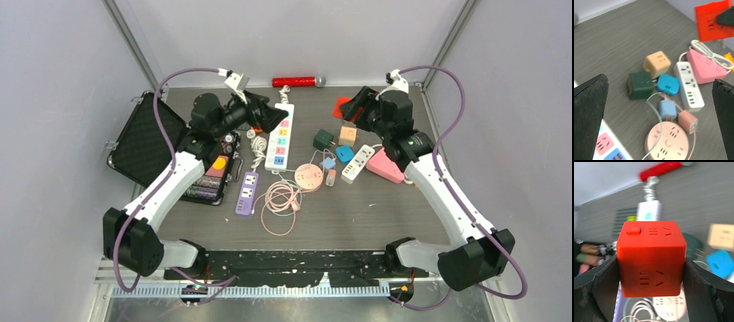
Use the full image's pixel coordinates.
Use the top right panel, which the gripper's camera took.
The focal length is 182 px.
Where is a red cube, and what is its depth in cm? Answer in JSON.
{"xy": [713, 19], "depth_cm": 28.4}
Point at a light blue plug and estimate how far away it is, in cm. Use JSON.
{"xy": [667, 109], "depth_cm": 47.2}
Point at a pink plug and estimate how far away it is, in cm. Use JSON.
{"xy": [688, 121], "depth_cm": 44.9}
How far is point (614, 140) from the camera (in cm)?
38.7
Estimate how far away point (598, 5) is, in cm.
65.3
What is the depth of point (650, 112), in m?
0.484
